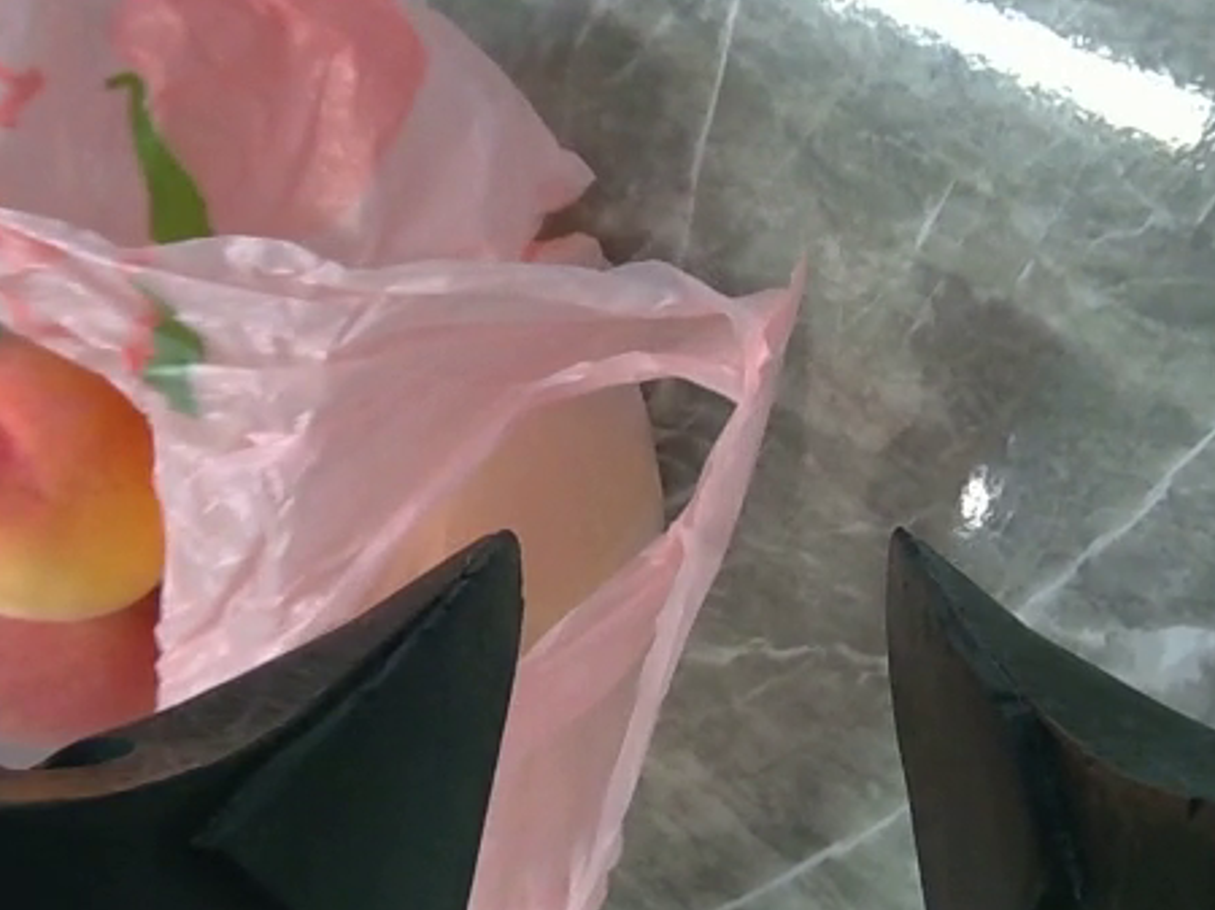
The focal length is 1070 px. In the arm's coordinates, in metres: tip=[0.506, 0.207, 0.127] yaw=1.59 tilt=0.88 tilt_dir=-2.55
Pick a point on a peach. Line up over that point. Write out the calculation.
Peach: pixel (14, 476)
Going straight down, the gripper lands at: (985, 441)
Offset right in the picture: about -0.198 m
Offset up in the picture: about -0.010 m
Picture right, in the arm's axes = (cos(yaw), sin(yaw)) = (cos(1.59), sin(1.59)) = (-0.019, 1.000)
Picture up, in the arm's axes = (-sin(yaw), cos(yaw)) = (-1.000, -0.019)
Move = offset right * picture right + offset up * picture up = -0.198 * (-0.019, 1.000) + (-0.010) * (-1.000, -0.019) = (0.014, -0.198) m
New position = tip + move = (0.506, 0.207) + (0.014, -0.198) = (0.520, 0.009) m
Length of the move = sqrt(0.014^2 + (-0.198)^2) = 0.198 m
Already lined up (within 0.02 m)? 0.198 >= 0.02, so no
